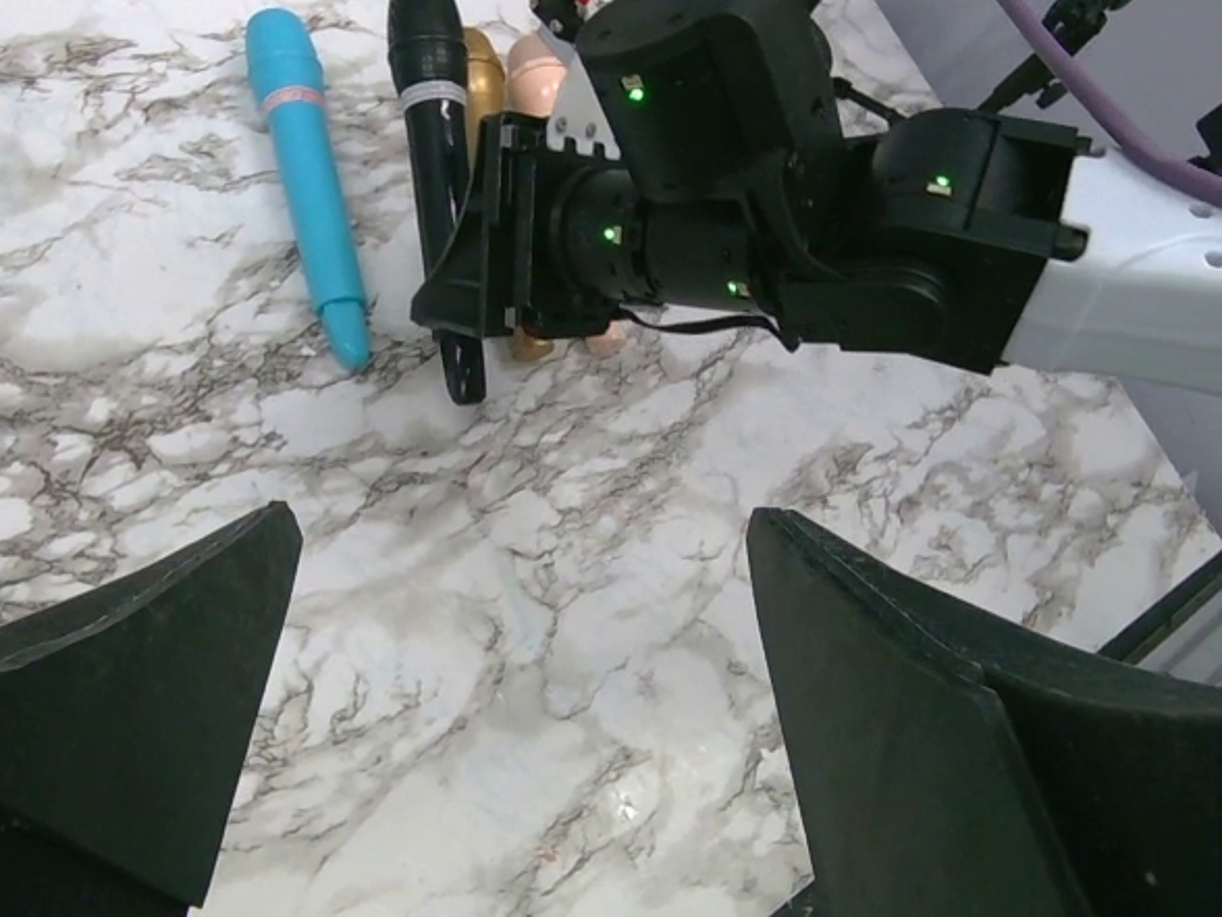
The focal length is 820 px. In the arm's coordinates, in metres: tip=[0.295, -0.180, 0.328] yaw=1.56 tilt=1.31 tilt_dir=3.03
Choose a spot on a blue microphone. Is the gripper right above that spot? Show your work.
Blue microphone: pixel (287, 75)
Where the gripper would land: (352, 698)
Error right in the image ≈ -0.079 m
Error up in the image ≈ 0.352 m
Image right, in the arm's axes = (cos(yaw), sin(yaw)) = (cos(1.56), sin(1.56)) = (0.011, 1.000)
Image up, in the arm's axes = (-sin(yaw), cos(yaw)) = (-1.000, 0.011)
Move = error right · image right + error up · image up = -0.079 · (0.011, 1.000) + 0.352 · (-1.000, 0.011) = (-0.353, -0.075) m
Target = tip + move = (0.295, -0.180) + (-0.353, -0.075) = (-0.058, -0.255) m
Length of the move = √((-0.353)² + (-0.075)²) = 0.361 m
Lined up (within 0.02 m)? 0.361 ≥ 0.02, so no
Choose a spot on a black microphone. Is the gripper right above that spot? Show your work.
Black microphone: pixel (424, 34)
Where the gripper would land: (352, 698)
Error right in the image ≈ -0.008 m, ignoring height (the point only appears right of the landing spot because of the viewpoint)
Error up in the image ≈ 0.325 m
Image right, in the arm's axes = (cos(yaw), sin(yaw)) = (cos(1.56), sin(1.56)) = (0.011, 1.000)
Image up, in the arm's axes = (-sin(yaw), cos(yaw)) = (-1.000, 0.011)
Move = error right · image right + error up · image up = -0.008 · (0.011, 1.000) + 0.325 · (-1.000, 0.011) = (-0.325, -0.004) m
Target = tip + move = (0.295, -0.180) + (-0.325, -0.004) = (-0.030, -0.184) m
Length of the move = √((-0.325)² + (-0.004)²) = 0.325 m
Lined up (within 0.02 m)? 0.325 ≥ 0.02, so no
